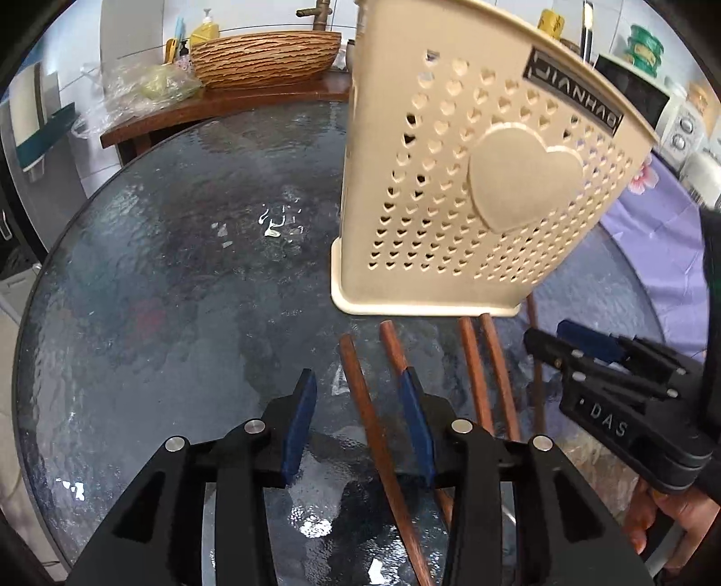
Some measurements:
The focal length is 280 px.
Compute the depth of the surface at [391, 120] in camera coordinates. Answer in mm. 69 millimetres
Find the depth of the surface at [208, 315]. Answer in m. 0.145 metres
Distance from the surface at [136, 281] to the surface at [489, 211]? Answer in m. 0.217 metres
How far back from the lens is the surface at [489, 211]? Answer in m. 0.099 metres
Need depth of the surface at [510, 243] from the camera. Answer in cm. 11.6 centimetres
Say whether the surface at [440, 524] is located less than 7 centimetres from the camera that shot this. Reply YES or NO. NO
